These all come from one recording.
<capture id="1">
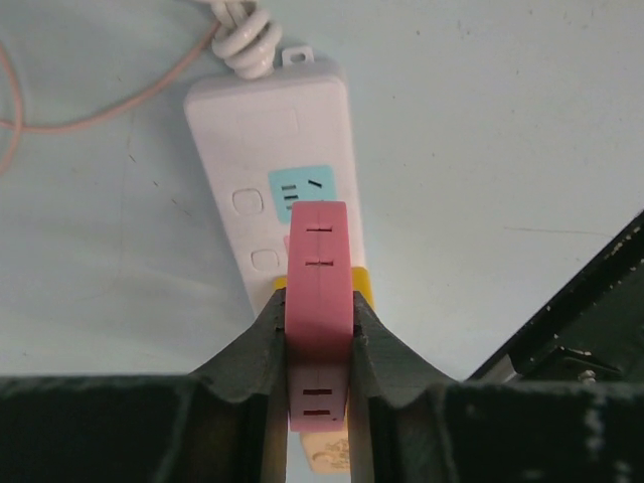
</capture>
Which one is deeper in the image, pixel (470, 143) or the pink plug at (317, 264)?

pixel (470, 143)

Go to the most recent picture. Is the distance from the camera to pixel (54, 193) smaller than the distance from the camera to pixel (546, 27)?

no

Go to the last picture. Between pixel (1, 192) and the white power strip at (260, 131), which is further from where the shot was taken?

pixel (1, 192)

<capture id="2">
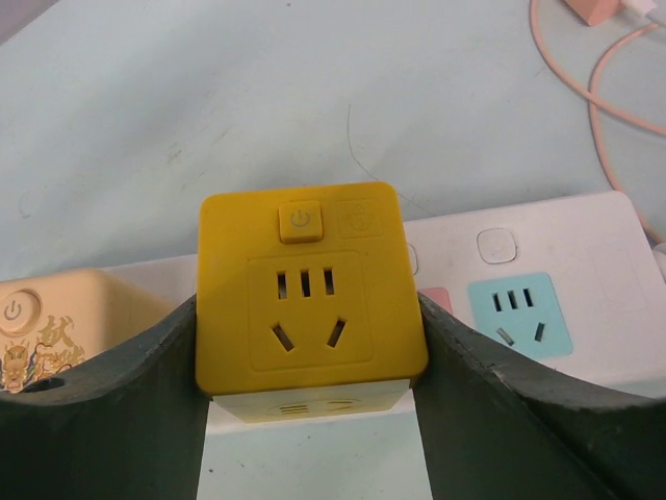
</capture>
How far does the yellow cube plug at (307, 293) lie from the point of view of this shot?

11.8 cm

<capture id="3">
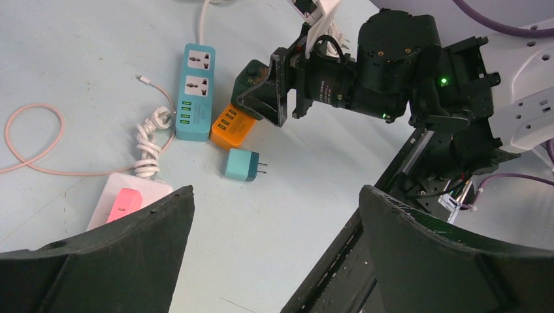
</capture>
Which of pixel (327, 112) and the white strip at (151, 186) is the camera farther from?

pixel (327, 112)

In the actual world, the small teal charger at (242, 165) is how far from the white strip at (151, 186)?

12.3 cm

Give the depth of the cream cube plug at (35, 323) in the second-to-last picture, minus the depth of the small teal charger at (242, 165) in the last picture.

-27.5 cm

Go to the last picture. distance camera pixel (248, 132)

41.9 cm

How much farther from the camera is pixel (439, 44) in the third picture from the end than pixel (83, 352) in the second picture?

8.6 cm

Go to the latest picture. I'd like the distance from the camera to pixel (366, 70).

26.3 cm

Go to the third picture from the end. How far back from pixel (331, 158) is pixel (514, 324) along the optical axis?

12.1 cm

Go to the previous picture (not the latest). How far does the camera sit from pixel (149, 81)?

27.9 cm

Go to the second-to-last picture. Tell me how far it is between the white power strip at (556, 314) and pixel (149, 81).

26.4 cm

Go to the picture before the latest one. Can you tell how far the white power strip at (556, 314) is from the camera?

18.0 cm

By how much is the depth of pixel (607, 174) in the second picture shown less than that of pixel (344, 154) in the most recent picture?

26.7 cm

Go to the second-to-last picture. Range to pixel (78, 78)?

28.6 cm

